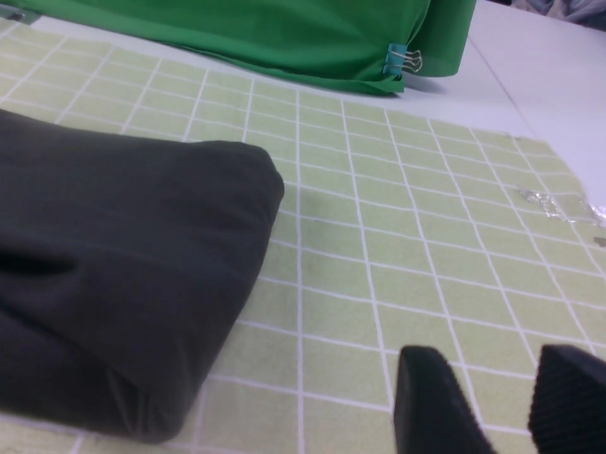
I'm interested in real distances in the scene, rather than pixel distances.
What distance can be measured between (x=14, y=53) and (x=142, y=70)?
11.5 centimetres

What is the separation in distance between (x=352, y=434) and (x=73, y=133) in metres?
0.280

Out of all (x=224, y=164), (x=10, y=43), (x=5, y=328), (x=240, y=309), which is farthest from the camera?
(x=10, y=43)

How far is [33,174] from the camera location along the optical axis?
0.327m

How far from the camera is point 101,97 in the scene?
0.498 meters

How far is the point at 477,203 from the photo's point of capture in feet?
1.649

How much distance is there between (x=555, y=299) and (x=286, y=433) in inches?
9.50

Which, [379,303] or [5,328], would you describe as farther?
[379,303]

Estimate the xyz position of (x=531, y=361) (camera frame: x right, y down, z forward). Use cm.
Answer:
(13.9, 8.2, 35.3)

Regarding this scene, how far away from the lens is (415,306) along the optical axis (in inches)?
14.49

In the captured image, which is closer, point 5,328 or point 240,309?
point 5,328

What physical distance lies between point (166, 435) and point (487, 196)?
1.219 feet

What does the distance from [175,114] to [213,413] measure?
31.3 cm

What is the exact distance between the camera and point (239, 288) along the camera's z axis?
0.302 meters

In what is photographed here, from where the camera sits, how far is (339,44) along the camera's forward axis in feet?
2.095

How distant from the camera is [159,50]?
616 mm

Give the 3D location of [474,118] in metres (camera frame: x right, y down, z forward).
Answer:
(0.196, -0.124, 0.668)

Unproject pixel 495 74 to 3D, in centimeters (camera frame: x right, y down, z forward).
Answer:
(27.5, -21.8, 83.7)

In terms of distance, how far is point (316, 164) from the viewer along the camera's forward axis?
492 mm

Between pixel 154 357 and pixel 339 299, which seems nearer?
pixel 154 357

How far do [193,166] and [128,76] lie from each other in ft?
0.735

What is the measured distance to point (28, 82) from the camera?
487 mm

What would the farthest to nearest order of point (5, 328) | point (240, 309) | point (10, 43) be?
point (10, 43) > point (240, 309) > point (5, 328)
